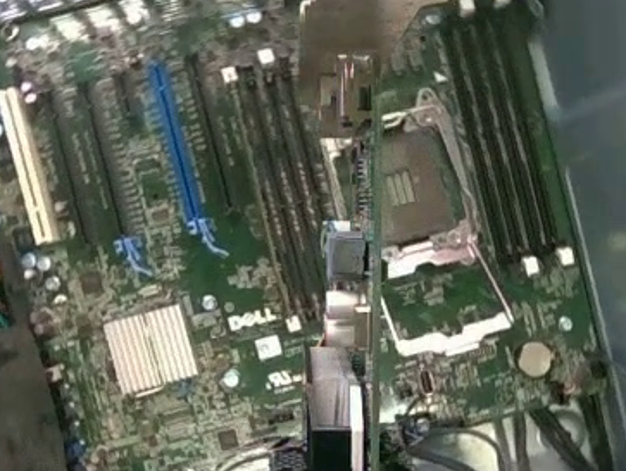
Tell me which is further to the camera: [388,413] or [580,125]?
[388,413]

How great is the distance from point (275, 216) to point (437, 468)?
0.558ft

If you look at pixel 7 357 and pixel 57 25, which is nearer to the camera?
pixel 7 357

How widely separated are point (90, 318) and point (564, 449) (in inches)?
11.35

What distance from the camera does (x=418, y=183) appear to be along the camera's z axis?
0.387 meters

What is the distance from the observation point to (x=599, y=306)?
383 mm

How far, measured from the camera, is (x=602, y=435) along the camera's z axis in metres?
0.404

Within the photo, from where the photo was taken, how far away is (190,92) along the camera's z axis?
0.383 m

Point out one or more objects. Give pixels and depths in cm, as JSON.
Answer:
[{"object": "motherboard", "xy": [152, 344], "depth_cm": 37.4}, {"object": "gpu", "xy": [338, 413], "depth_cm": 13.9}]

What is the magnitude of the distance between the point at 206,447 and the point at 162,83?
0.673ft

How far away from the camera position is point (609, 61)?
311 mm

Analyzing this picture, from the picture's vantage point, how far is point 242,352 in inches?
15.06

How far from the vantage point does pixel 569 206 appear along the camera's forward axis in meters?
0.389

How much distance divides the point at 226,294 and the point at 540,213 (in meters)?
0.184

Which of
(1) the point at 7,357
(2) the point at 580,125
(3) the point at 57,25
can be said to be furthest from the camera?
(3) the point at 57,25

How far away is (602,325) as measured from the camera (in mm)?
384

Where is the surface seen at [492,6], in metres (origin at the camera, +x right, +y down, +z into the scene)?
(0.100, -0.128, 0.384)

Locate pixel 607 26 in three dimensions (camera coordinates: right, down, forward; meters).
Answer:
(0.130, -0.092, 0.304)
